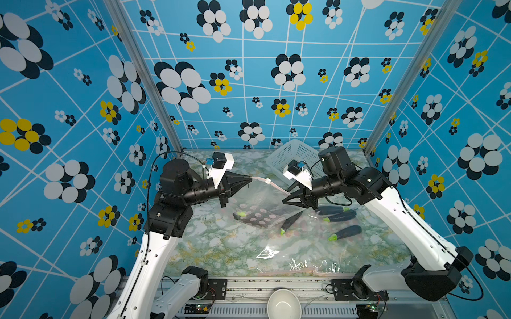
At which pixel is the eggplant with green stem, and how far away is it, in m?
(353, 230), 0.889 m
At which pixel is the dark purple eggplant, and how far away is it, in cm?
(346, 216), 91.0 cm
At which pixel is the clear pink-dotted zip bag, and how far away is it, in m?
(347, 239), 0.869 m
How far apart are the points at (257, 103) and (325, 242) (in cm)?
75.3
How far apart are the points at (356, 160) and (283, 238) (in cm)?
66.3
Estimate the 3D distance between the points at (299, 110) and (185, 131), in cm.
67.3
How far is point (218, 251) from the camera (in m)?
0.848
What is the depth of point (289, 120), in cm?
111.3
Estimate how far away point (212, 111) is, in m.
1.064
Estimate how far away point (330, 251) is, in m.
0.850
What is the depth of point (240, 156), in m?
1.198
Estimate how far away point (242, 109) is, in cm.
106.0
